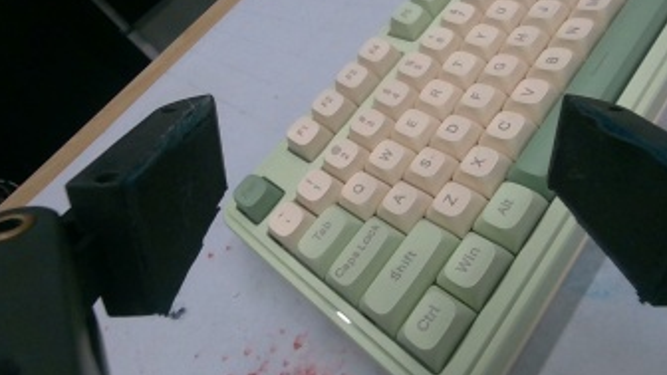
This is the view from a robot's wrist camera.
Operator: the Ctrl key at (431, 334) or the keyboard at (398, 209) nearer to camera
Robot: The Ctrl key
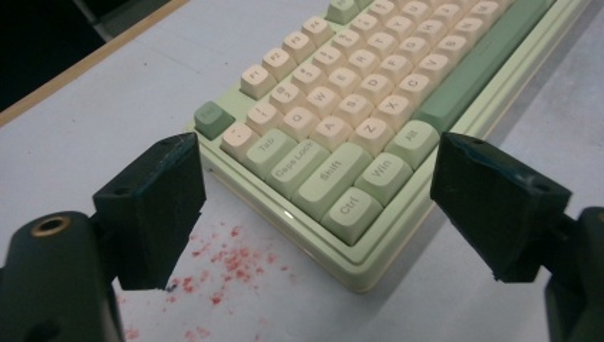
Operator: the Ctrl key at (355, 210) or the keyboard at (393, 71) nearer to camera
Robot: The Ctrl key
